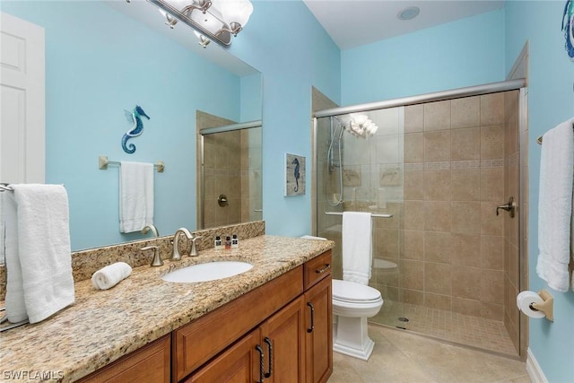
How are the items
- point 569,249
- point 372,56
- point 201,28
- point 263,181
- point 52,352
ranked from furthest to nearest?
1. point 372,56
2. point 263,181
3. point 201,28
4. point 569,249
5. point 52,352

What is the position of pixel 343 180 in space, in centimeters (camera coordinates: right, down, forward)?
(53, -10, 258)

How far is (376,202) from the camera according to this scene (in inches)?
93.5

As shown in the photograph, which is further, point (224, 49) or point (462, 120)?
point (462, 120)

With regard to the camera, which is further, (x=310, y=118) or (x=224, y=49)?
(x=310, y=118)

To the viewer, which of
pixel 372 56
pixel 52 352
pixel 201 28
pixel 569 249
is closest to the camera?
pixel 52 352

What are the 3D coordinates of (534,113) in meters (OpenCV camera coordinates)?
(1.54, -0.49, 1.69)

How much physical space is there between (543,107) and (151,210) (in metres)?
2.16

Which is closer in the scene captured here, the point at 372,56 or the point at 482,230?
the point at 482,230

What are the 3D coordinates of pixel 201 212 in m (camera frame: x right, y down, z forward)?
(-0.45, 0.11, 1.43)

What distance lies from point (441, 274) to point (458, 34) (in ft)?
7.78

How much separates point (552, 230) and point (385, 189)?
1.26 m

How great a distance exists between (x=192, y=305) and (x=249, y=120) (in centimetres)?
128

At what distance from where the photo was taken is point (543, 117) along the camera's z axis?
1.53 meters

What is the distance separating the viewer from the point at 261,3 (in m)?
1.84

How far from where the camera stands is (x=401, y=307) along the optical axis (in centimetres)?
246

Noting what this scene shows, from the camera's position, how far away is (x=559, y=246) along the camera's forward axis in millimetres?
1088

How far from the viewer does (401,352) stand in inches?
78.8

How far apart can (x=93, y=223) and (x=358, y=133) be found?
212 cm

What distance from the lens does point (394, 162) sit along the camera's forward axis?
2.34 metres

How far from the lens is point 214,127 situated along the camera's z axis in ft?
4.98

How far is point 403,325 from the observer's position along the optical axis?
2344 millimetres

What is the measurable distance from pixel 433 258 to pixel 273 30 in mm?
2554
